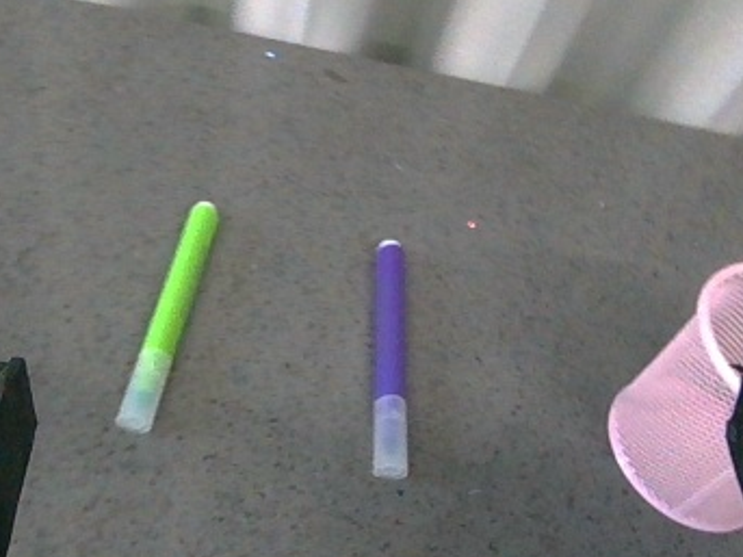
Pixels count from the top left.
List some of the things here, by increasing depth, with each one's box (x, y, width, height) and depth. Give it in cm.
green marker: [115, 202, 104, 231]; 41.1 cm
purple marker: [373, 241, 34, 238]; 41.9 cm

